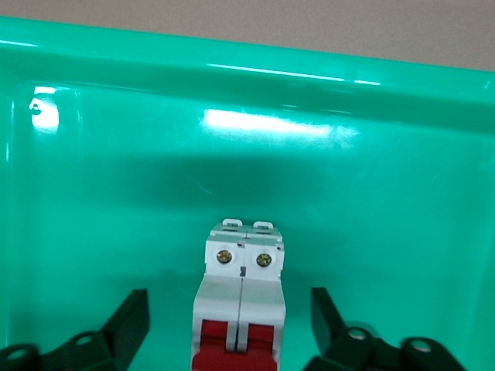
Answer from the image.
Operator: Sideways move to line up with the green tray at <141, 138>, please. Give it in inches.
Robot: Maybe 2.0 inches to the left.
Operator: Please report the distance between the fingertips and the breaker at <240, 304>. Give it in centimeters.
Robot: The breaker at <240, 304> is 4.9 centimeters away.
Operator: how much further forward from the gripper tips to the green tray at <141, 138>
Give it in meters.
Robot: It's 0.016 meters.
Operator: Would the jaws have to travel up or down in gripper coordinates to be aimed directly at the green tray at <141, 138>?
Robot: Move up.
